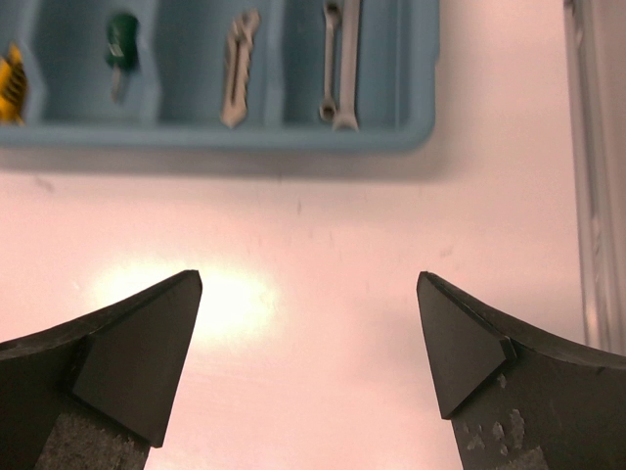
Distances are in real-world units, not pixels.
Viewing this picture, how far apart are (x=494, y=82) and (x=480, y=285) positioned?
211 mm

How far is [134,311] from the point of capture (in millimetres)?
99

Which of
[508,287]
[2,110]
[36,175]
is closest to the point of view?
[508,287]

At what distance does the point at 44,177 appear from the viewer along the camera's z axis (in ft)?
1.360

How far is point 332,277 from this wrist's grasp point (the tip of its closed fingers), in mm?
223

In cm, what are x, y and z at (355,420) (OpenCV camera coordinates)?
(3.0, 17.0, 34.4)

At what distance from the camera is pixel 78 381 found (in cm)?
7.6

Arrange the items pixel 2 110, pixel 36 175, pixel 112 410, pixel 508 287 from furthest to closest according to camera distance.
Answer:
1. pixel 36 175
2. pixel 2 110
3. pixel 508 287
4. pixel 112 410

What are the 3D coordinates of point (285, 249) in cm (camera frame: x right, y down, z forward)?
(-3.6, 1.7, 37.9)

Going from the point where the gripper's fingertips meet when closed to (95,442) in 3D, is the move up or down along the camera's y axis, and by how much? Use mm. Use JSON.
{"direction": "down", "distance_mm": 26}

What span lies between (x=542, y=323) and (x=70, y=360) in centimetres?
37.7

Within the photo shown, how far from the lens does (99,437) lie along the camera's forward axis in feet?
0.274

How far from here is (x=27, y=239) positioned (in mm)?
402

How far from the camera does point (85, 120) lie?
1.320 ft

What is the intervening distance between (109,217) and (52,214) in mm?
65

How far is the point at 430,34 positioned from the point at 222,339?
0.324 metres

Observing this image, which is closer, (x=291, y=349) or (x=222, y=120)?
(x=291, y=349)

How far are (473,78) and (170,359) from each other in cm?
40.0

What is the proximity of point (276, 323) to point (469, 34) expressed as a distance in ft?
1.192

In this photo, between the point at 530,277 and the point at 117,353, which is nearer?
the point at 117,353

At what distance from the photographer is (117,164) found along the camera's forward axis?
410 millimetres

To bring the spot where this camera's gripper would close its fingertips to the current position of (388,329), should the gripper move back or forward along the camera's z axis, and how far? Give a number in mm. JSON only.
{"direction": "forward", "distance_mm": 208}

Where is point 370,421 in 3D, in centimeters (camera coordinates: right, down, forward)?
(4.4, 17.0, 34.3)

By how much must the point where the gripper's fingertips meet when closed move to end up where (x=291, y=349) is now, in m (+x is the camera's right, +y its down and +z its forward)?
(-0.022, 0.090, 0.211)

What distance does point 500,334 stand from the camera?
0.085 m

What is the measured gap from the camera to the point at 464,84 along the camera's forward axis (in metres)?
0.398

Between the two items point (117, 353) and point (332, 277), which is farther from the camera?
point (332, 277)
